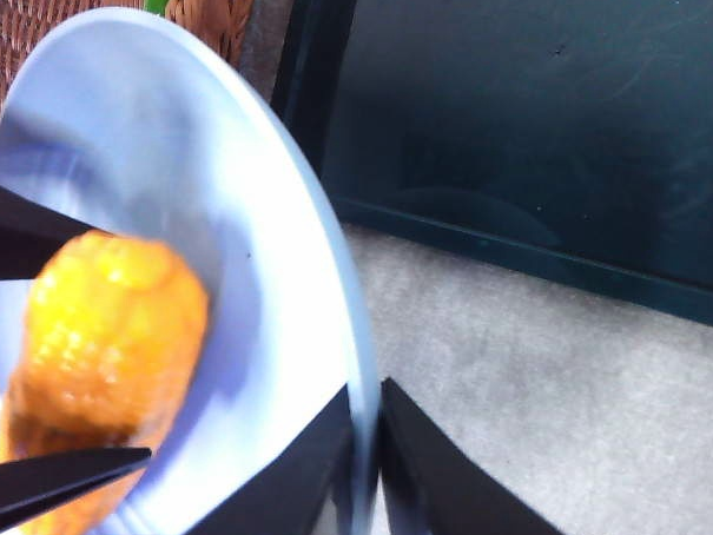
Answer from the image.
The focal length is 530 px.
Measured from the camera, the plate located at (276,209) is 13.0 centimetres away.
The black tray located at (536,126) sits 20.2 centimetres from the camera.
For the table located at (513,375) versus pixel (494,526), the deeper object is the table located at (513,375).
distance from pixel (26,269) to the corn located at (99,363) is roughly 6.2 centimetres
